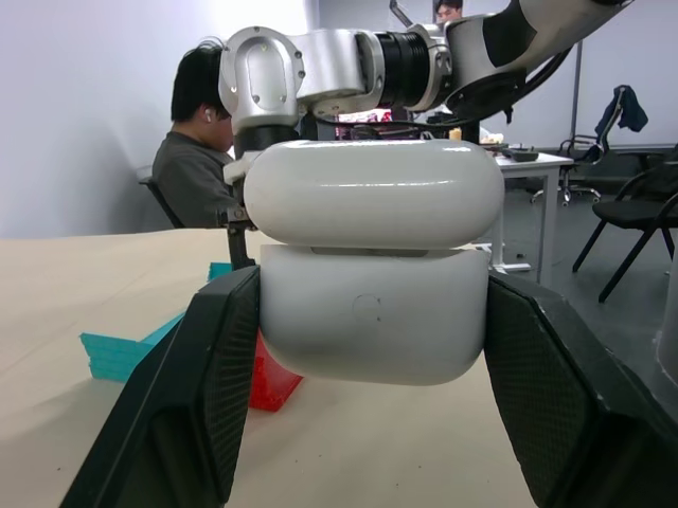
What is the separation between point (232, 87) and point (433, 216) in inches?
10.43

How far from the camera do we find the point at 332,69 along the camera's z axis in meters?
0.30

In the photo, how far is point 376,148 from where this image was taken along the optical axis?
3.41 inches

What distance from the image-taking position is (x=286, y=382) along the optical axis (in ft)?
0.87

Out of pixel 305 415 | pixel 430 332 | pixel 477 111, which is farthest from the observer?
pixel 477 111

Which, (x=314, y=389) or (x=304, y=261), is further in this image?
(x=314, y=389)

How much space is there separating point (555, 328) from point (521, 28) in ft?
1.03

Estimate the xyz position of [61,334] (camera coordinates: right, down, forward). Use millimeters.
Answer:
(-254, 72, 383)

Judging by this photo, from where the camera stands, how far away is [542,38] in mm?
299

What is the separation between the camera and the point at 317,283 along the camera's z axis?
8.8 cm

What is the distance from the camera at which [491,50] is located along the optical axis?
32.7 centimetres

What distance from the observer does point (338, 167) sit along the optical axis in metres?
0.09

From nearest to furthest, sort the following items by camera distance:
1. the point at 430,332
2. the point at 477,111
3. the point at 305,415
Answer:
the point at 430,332
the point at 305,415
the point at 477,111

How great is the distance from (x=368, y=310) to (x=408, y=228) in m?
0.02

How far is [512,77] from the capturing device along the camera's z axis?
1.098ft

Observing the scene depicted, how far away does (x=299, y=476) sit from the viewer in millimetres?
209

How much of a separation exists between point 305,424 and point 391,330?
0.18 meters

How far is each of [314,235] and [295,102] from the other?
24.7cm

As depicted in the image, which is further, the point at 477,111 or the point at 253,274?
the point at 477,111

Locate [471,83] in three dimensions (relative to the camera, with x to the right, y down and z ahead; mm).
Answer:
(110, -143, 339)

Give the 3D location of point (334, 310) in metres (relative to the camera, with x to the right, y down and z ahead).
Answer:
(-0.001, 0.011, 0.087)

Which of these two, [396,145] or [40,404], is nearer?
[396,145]

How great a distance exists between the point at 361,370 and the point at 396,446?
157 millimetres
